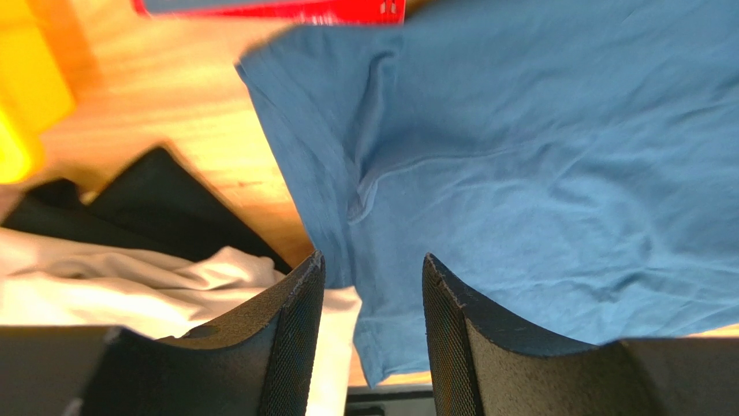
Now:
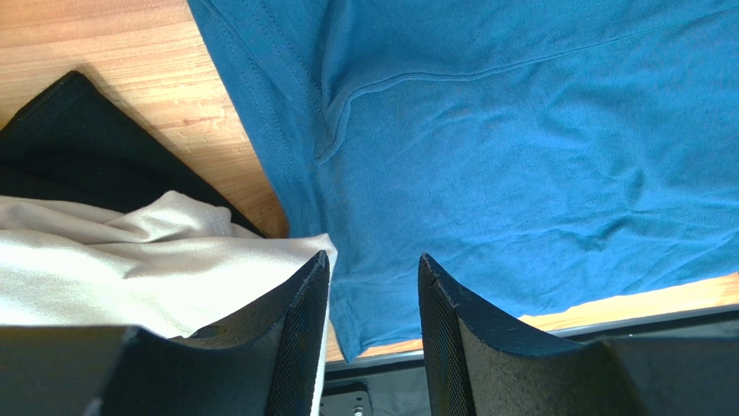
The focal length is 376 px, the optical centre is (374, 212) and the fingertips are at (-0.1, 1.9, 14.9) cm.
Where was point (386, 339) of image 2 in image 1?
[406, 368]
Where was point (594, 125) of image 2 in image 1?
[603, 194]
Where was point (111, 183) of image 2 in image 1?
[178, 234]
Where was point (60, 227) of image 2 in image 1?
[139, 274]
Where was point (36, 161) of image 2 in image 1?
[123, 216]
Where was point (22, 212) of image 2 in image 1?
[114, 261]
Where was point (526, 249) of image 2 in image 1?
[540, 297]
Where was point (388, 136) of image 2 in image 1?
[411, 198]
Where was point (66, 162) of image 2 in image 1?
[146, 217]
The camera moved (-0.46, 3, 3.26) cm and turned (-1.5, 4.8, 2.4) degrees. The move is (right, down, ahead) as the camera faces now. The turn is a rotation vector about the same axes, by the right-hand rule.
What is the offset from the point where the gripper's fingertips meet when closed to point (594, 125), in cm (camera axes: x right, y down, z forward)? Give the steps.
Match in image 1: (603, 194)
Lens distortion: small
Corrected for the turn = (603, 194) rotated by (1.5, -4.8, -2.4) degrees = (561, 177)
Disparity in y = 177 − 125 = 52 px
Pixels from centre = 177 − 212 = -35 px
Depth = (focal length × move down − pixels from centre × move ahead) / disparity = (376 × 3 − (-35) × 3.26) / 52 = (1128 − (-114.1)) / 52 = 1242.1 / 52 = 23.9 cm
Right of the camera ≈ 14.2 cm
Down from the camera ≈ -5.6 cm
From the fingertips = (right, down, depth) − fingertips = (14.2, -5.6, 23.9) − (-0.1, 1.9, 14.9) = (14.3, -7.5, 9.0) cm
Between the fingers? no
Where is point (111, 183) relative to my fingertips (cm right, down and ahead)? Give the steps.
Match in image 1: (178, 234)
Lens distortion: small
Corrected for the turn = (178, 234) rotated by (1.5, -4.8, -2.4) degrees = (137, 234)
Disparity in y = 234 − 183 = 51 px
Pixels from centre = 234 − 212 = 22 px
Depth = (focal length × move down − pixels from centre × move ahead) / disparity = (376 × 3 − 22 × 3.26) / 51 = (1128 − 71.72) / 51 = 1056.28 / 51 = 20.7 cm
Right of the camera ≈ -14.7 cm
Down from the camera ≈ -1.6 cm
From the fingertips = (right, down, depth) − fingertips = (-14.7, -1.6, 20.7) − (-0.1, 1.9, 14.9) = (-14.6, -3.5, 5.8) cm
Between the fingers? no
